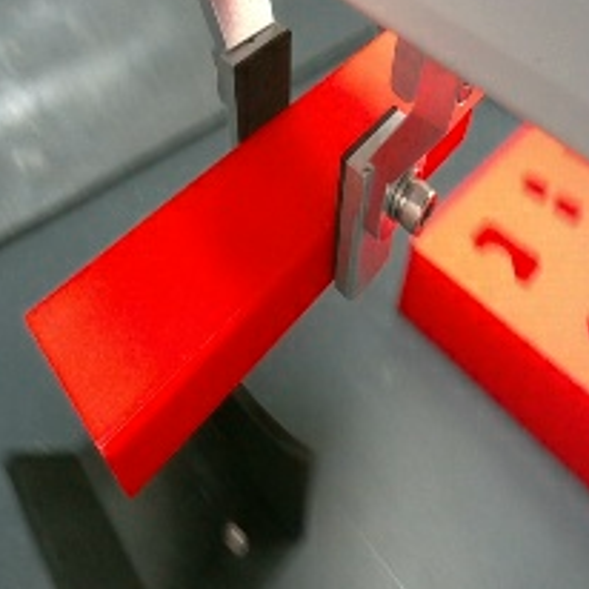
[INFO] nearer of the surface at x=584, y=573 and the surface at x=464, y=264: surface at x=584, y=573
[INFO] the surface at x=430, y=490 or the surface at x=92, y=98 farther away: surface at x=92, y=98
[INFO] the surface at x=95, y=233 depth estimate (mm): 367
